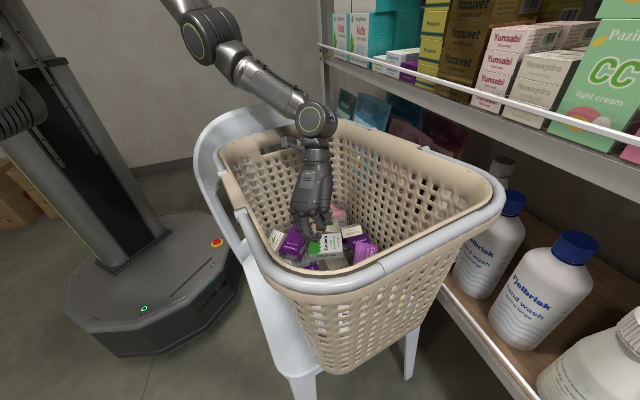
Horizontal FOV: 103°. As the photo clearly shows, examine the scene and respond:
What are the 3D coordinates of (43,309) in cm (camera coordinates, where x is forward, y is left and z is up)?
(114.6, 124.7, -49.4)

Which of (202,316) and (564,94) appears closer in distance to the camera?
(564,94)

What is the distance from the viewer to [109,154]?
2.775 ft

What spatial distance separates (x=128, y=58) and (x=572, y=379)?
2355 mm

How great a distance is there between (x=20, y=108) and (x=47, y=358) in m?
1.129

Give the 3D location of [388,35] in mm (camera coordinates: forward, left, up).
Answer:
(643, -173, 416)

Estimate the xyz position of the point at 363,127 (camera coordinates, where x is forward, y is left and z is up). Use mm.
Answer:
(627, -107, 179)

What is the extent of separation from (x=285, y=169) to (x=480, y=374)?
924 mm

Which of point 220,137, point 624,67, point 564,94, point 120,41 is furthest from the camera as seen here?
point 120,41

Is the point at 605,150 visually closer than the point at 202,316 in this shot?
Yes

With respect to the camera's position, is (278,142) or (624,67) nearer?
(624,67)

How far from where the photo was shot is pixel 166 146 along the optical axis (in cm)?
200.8

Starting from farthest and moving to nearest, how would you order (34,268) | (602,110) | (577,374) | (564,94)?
(34,268) > (577,374) > (564,94) > (602,110)

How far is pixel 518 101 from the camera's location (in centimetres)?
32.7

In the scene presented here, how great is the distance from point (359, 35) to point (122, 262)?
1128mm

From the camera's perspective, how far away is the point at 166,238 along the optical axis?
3.565 feet

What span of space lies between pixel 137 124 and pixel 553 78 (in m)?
2.287

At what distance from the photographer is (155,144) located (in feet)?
6.483

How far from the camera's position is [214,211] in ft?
2.183

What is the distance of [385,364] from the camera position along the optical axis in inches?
34.77

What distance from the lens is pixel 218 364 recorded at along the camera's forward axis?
0.918 meters

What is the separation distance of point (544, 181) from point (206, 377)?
1.246 meters

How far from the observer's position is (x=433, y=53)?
44.9 centimetres
